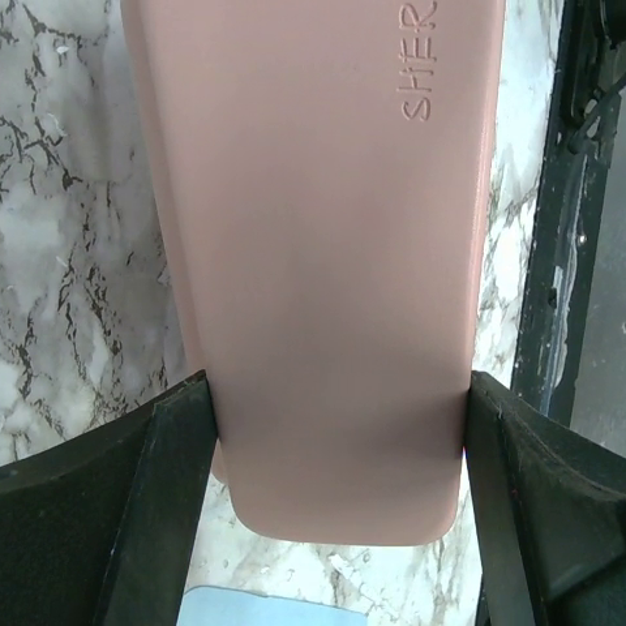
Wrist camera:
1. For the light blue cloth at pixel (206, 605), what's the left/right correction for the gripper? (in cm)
Roughly 6.0 centimeters left.
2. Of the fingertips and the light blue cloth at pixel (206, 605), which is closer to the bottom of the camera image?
The light blue cloth at pixel (206, 605) is closer to the bottom edge than the fingertips.
